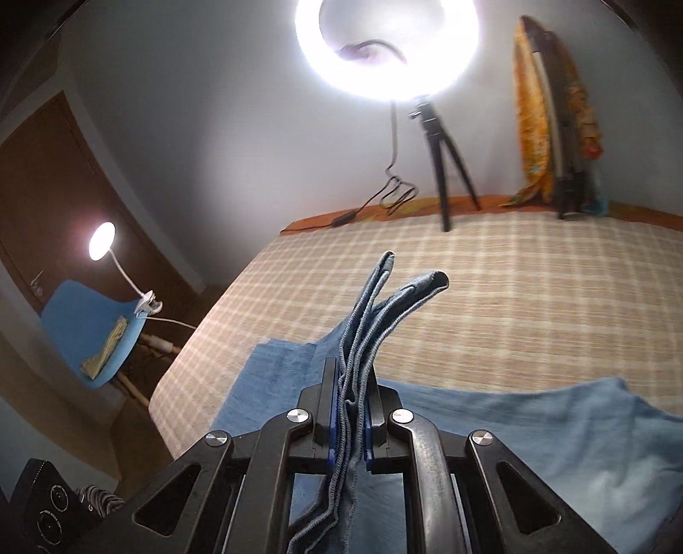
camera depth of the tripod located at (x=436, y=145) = 31.5 centimeters
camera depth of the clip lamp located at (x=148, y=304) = 68.3 centimeters
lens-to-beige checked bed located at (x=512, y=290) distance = 25.0 centimeters
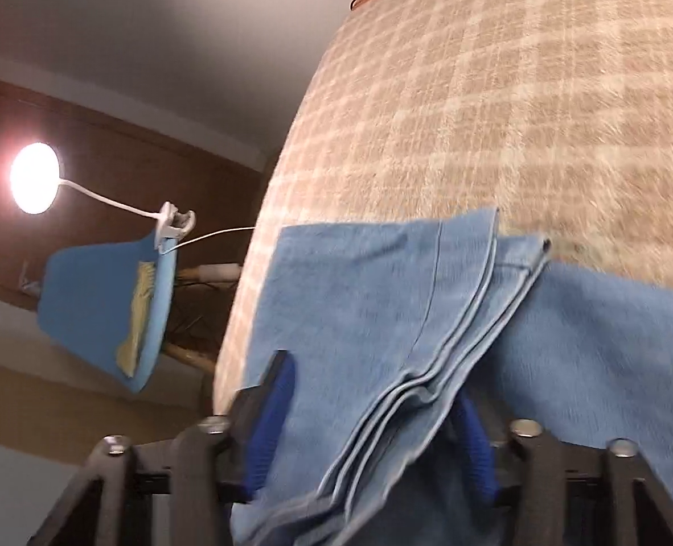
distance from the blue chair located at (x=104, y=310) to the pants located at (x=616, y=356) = 102.6 centimeters
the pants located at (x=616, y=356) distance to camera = 7.1 centimeters
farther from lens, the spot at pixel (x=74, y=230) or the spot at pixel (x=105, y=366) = the spot at pixel (x=74, y=230)
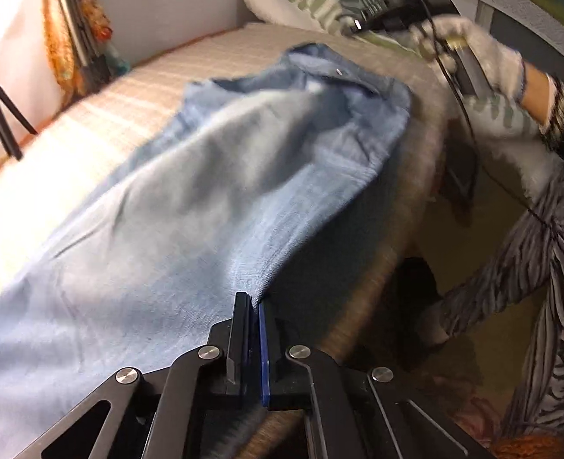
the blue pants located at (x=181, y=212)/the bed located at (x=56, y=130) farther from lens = the bed
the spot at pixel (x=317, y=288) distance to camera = 14.9 centimeters
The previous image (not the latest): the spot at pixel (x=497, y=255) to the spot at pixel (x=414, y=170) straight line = 9.1 centimeters
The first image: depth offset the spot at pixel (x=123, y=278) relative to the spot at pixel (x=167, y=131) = 49.5 centimeters
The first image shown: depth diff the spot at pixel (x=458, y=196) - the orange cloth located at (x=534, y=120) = 17.8 centimeters
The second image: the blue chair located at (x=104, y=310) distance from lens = 80.6 centimeters
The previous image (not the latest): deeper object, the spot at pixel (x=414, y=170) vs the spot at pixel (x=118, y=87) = the spot at pixel (x=118, y=87)
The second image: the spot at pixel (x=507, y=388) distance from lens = 9.8 centimeters
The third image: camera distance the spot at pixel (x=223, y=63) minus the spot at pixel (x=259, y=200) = 21.2 centimeters
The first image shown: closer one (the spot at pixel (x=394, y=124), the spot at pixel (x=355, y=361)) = the spot at pixel (x=355, y=361)
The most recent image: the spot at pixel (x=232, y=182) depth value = 17.6 centimeters
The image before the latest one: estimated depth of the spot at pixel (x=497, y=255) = 11.2 centimeters
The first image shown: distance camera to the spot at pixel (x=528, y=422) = 15.0 centimeters
